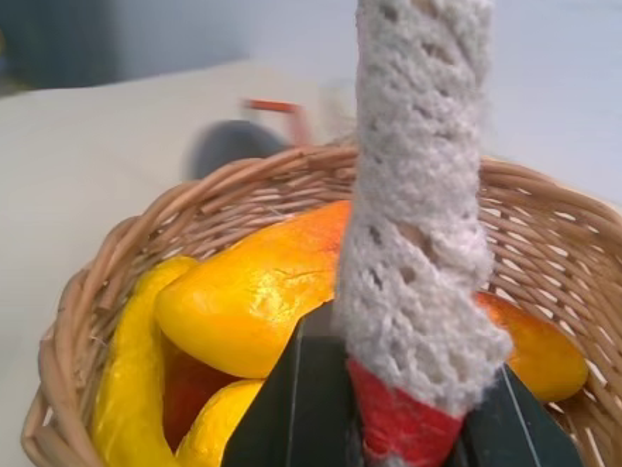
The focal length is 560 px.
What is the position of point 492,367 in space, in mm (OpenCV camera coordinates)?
(20, 15, 61)

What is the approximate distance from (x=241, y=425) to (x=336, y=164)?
7.91 inches

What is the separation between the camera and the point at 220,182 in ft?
0.745

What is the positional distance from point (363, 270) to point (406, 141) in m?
0.015

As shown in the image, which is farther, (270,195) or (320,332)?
(270,195)

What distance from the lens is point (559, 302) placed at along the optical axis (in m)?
0.230

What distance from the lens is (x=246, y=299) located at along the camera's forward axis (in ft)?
0.575

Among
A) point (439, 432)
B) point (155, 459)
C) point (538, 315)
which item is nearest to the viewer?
point (439, 432)

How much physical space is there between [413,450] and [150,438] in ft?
0.381

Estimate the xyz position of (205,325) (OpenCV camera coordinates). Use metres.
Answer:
(-0.032, 0.028, 0.171)

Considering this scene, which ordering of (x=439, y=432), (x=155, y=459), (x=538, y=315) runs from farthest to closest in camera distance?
(x=538, y=315) → (x=155, y=459) → (x=439, y=432)

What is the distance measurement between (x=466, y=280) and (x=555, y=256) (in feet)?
0.615

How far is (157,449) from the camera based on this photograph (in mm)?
153

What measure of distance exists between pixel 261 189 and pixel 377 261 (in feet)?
0.605

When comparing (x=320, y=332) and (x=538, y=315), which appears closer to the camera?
(x=320, y=332)

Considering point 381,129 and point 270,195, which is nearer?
point 381,129

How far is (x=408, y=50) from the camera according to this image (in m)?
0.062

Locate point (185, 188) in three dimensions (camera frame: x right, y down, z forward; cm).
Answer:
(-4.9, -1.7, 22.0)

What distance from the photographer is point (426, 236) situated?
0.198ft

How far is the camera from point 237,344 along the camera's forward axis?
0.564 feet

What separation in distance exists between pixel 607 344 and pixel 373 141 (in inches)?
7.31

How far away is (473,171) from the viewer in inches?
2.43

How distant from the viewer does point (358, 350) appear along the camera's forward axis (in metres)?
0.062
